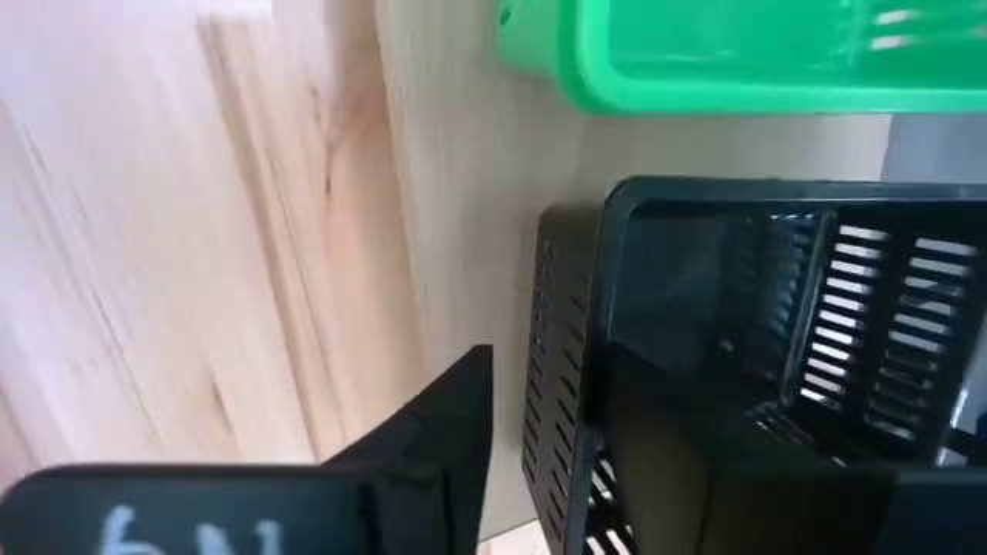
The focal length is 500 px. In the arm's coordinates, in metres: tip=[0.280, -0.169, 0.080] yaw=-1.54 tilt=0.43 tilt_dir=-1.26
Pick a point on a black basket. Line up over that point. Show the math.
Black basket: at (759, 309)
Where the gripper would land: (459, 300)
Gap right in the picture ≈ 0.125 m
Gap up in the picture ≈ -0.015 m
Picture right, in the arm's axes = (cos(yaw), sin(yaw)) = (cos(-1.54), sin(-1.54)) = (0.031, -1.000)
Picture up, in the arm's axes = (-sin(yaw), cos(yaw)) = (1.000, 0.031)
Move = gap right × picture right + gap up × picture up = 0.125 × (0.031, -1.000) + (-0.015) × (1.000, 0.031) = (-0.011, -0.125) m
Goal = tip + move = (0.280, -0.169) + (-0.011, -0.125) = (0.269, -0.294) m
Distance to move = √((-0.011)² + (-0.125)²) = 0.125 m
Lined up already (within 0.02 m)? 0.125 ≥ 0.02, so no
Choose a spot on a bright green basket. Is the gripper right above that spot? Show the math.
Bright green basket: at (776, 60)
Where the gripper would land: (459, 300)
Gap right in the picture ≈ 0.115 m
Gap up in the picture ≈ 0.078 m
Picture right, in the arm's axes = (cos(yaw), sin(yaw)) = (cos(-1.54), sin(-1.54)) = (0.031, -1.000)
Picture up, in the arm's axes = (-sin(yaw), cos(yaw)) = (1.000, 0.031)
Move = gap right × picture right + gap up × picture up = 0.115 × (0.031, -1.000) + 0.078 × (1.000, 0.031) = (0.082, -0.113) m
Goal = tip + move = (0.280, -0.169) + (0.082, -0.113) = (0.362, -0.282) m
Distance to move = √(0.082² + (-0.113)²) = 0.140 m
Lined up (within 0.02 m)? 0.140 ≥ 0.02, so no
